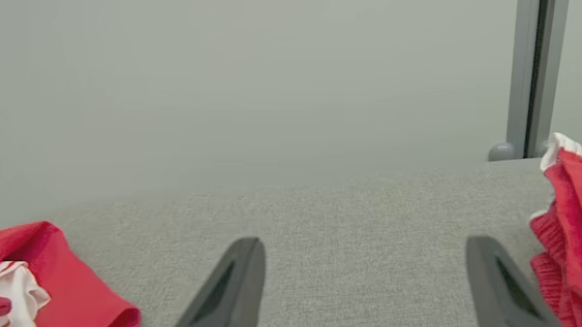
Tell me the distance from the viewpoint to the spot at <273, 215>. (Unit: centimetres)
39.0 centimetres.

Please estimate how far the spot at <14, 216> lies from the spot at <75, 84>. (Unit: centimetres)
approx 26.0 centimetres

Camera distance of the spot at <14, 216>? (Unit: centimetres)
The depth is 87.1 centimetres.

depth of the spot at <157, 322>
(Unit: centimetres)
Approximately 28.9 centimetres.

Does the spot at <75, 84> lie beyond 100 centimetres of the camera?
no

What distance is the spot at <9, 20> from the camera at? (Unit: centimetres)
Roughly 73.6 centimetres.

